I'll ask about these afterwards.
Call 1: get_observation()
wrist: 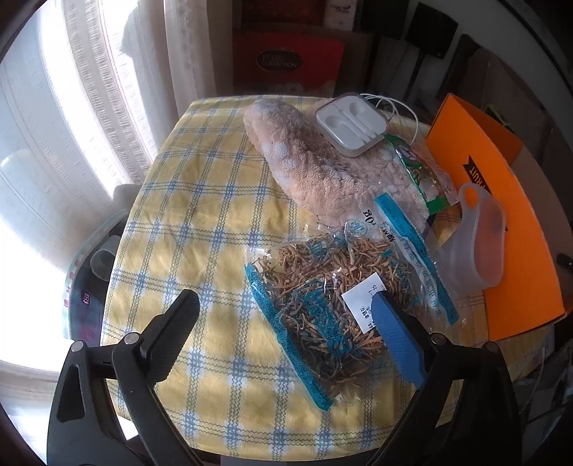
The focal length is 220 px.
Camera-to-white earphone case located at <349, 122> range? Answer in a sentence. The camera is 7.5 in from the white earphone case located at <349, 122>.
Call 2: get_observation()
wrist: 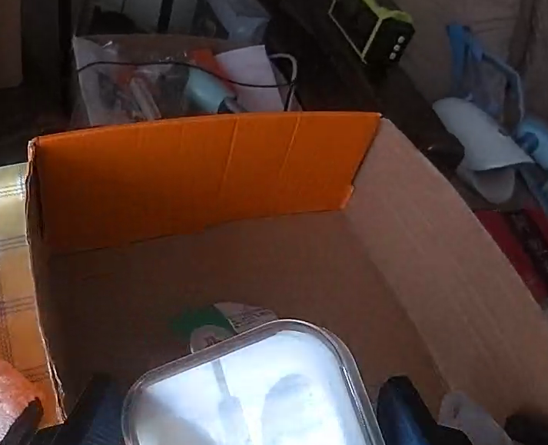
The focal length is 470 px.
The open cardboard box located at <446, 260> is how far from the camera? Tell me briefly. Maybe 12.5 in.
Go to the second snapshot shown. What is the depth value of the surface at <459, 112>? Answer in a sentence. The camera is 33.2 in from the surface at <459, 112>.
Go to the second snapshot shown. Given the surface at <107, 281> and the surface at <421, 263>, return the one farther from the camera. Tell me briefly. The surface at <421, 263>, by depth.
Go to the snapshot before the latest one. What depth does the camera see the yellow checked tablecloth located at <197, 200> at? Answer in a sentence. That's 7.3 in.
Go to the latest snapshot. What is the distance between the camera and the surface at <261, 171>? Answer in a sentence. It's about 12.6 in away.
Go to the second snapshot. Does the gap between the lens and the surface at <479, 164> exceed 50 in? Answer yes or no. no
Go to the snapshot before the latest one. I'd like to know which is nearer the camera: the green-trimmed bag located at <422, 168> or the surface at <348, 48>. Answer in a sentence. The green-trimmed bag located at <422, 168> is the nearer one.
